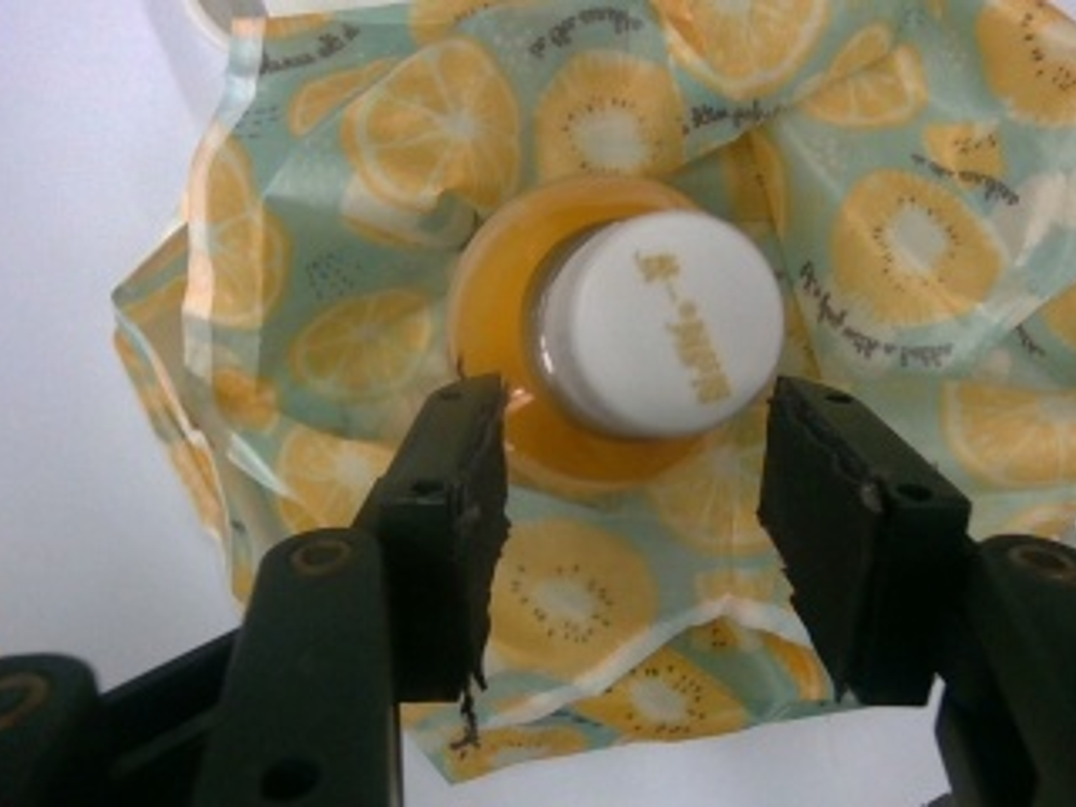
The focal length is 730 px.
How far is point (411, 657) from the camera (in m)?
0.079
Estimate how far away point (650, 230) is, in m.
0.092
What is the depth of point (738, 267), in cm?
9.4
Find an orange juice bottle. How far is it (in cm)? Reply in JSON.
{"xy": [617, 304], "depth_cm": 9.4}
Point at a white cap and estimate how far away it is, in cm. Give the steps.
Location: (660, 304)
Edges: (660, 213), (660, 435)
Span in pixels = 435 - 213 = 222 px
Physical span ~ 2.9 cm
Distance from the camera = focal length * physical span / span in pixels = 730 * 2.9 / 222 = 9.5 cm
